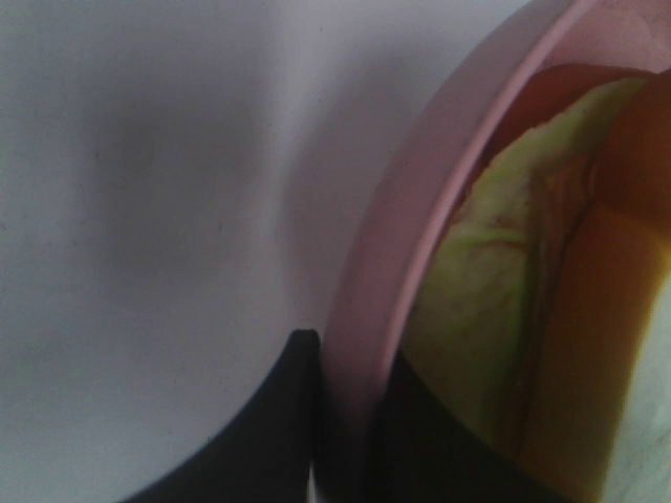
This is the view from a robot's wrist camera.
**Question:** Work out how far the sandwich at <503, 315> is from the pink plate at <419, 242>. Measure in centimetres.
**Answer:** 4.3 cm.

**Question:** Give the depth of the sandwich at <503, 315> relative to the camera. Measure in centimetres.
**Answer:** 11.3 cm.

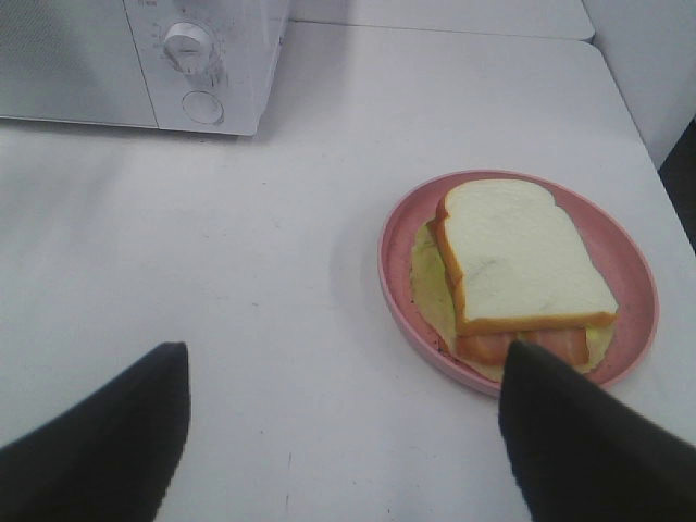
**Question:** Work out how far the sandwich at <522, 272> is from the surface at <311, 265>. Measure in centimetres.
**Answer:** 16.4 cm.

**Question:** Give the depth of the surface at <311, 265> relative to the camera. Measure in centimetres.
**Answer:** 44.2 cm.

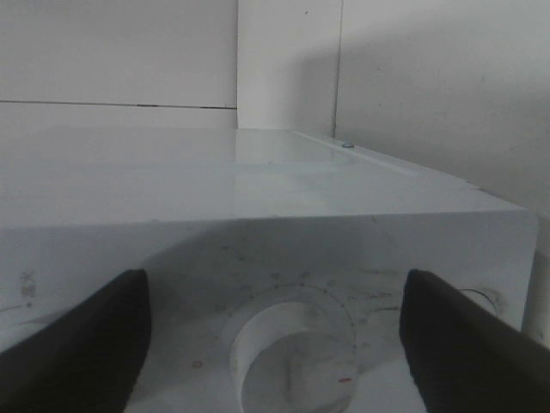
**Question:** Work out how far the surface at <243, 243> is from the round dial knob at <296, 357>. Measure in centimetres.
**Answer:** 3.6 cm.

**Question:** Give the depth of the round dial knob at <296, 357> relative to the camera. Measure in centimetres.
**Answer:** 12.4 cm.

